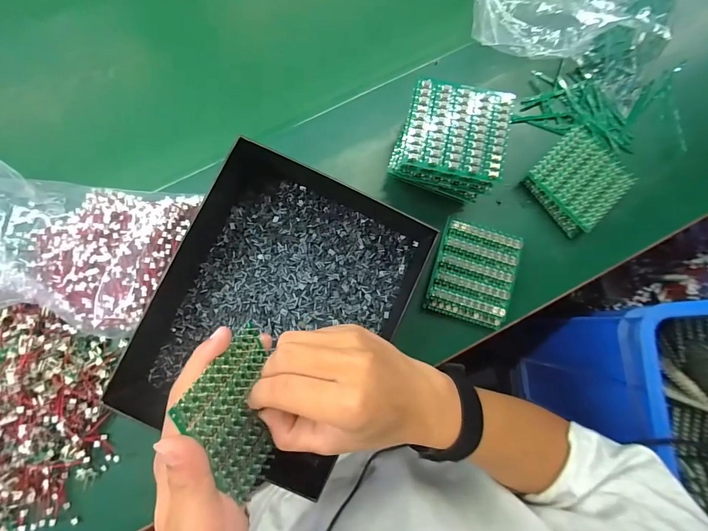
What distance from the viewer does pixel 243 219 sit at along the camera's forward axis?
0.340 metres

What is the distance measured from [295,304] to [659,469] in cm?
32.1

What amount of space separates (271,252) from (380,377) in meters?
0.168

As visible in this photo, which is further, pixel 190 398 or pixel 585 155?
pixel 585 155

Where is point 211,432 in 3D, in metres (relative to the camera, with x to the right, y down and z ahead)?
(-0.083, 0.097, 0.210)

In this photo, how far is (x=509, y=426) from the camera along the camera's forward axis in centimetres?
32.1

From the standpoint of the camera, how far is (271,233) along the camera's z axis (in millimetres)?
336

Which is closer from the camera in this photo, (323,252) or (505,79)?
(323,252)

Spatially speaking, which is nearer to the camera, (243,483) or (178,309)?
(243,483)

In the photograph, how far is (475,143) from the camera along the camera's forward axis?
32.0 cm

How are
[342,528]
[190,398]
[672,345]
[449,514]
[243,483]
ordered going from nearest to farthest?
1. [190,398]
2. [243,483]
3. [449,514]
4. [342,528]
5. [672,345]

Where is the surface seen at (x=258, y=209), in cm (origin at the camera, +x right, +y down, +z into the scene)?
(-9.0, -5.2, 34.0)

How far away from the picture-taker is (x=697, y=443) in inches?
22.20

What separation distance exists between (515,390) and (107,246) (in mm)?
781

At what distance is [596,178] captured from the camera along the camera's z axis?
1.268ft

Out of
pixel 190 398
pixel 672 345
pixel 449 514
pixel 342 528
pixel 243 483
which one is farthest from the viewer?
pixel 672 345

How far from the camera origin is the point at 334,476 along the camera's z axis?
1.453ft

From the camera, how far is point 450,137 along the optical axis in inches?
12.48

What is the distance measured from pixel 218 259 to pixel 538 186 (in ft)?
1.108

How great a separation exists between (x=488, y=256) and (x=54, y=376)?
42.8 cm

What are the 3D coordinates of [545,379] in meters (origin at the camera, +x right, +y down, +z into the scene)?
(0.360, 0.214, 0.679)

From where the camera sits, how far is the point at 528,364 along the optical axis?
73.4 cm

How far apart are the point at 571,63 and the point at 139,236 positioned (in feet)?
1.666
